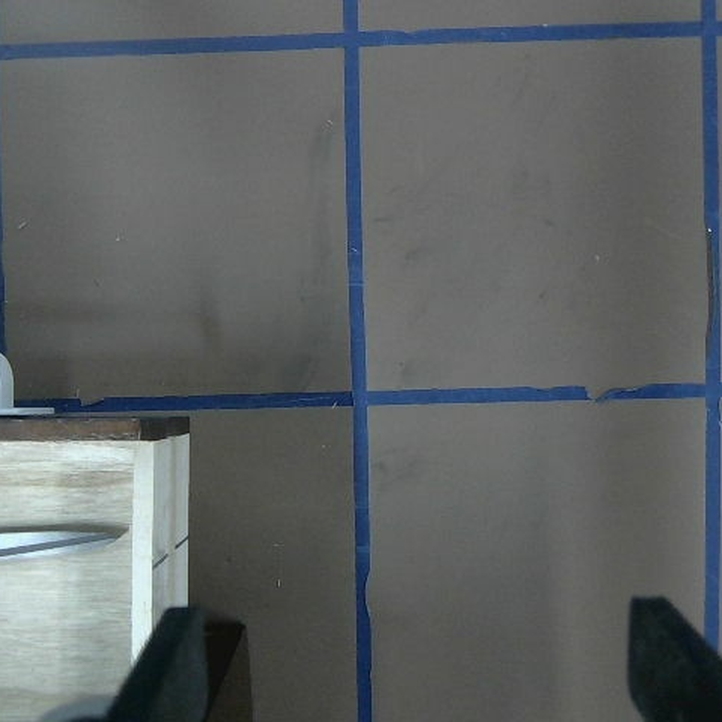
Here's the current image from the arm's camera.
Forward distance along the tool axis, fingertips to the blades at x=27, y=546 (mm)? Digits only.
186
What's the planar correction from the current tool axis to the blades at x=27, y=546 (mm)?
180 left, 57 down
